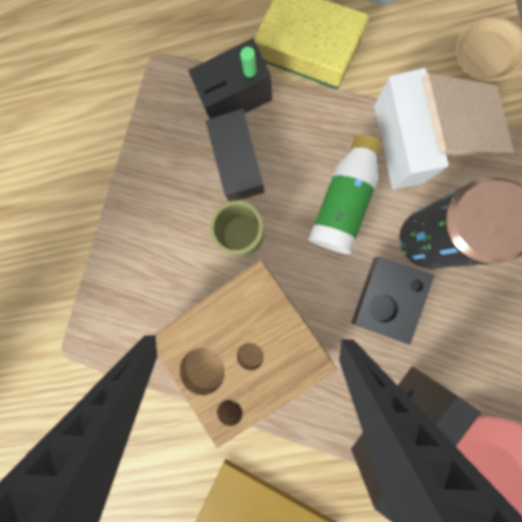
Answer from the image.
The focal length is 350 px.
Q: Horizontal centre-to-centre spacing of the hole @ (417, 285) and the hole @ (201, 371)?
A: around 23.2 centimeters
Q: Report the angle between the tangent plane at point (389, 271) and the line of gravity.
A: around 90 degrees
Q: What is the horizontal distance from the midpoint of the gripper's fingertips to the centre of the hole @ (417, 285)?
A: around 14.9 centimeters
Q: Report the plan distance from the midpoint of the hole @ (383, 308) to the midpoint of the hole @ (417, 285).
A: around 4.1 centimeters
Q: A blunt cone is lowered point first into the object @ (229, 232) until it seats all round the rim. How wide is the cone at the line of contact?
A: around 4.6 centimeters
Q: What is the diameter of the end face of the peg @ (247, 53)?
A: around 1.3 centimeters
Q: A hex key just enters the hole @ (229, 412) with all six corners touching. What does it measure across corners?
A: around 2.6 centimeters
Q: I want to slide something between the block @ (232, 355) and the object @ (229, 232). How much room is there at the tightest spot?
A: around 1.4 centimeters
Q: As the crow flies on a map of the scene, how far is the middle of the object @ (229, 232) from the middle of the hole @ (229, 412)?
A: around 18.0 centimeters
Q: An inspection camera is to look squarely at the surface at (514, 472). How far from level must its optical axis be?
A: around 89 degrees
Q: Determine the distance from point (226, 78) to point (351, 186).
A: around 17.3 centimeters
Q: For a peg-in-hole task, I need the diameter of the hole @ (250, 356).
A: around 2.7 centimeters
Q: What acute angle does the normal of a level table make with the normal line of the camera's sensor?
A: around 5 degrees
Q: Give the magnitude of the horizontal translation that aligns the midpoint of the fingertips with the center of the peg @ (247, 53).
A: around 24.3 centimeters
